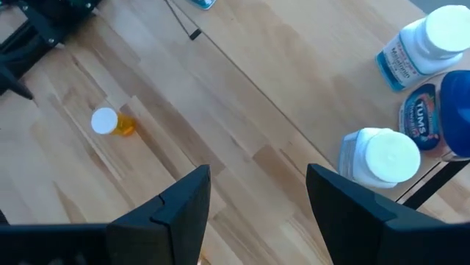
Prompt: Would it be wrong to say the gripper is to the right of the blue-capped jar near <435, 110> in the wrist camera image?
Response: yes

Prompt: Sliding the blue-capped jar straight sideways out of the frame, which way is the shorter trip, left or right?
Response: right

Prompt: To centre the white bottle near <424, 50> in the photo, should the camera be panned right or left?
Response: right

